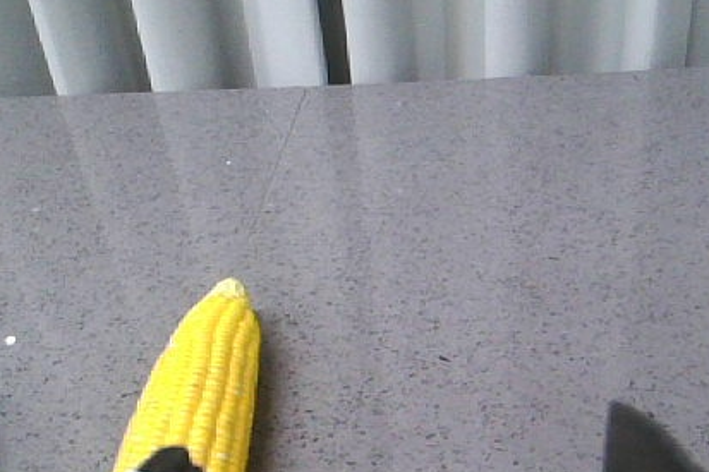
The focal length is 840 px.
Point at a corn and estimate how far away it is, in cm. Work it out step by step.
Position in the image: (194, 407)
Edges: (136, 409), (250, 437)
Size in pixels = √((250 − 136)² + (437 − 409)²) = 117 px
True size ≈ 4.6 cm
Distance from the camera = focal length × true size ÷ size in pixels = 840 × 4.6 ÷ 117 = 33.0 cm
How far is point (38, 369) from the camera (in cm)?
43.5
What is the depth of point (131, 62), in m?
0.75
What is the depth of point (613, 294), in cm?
45.3
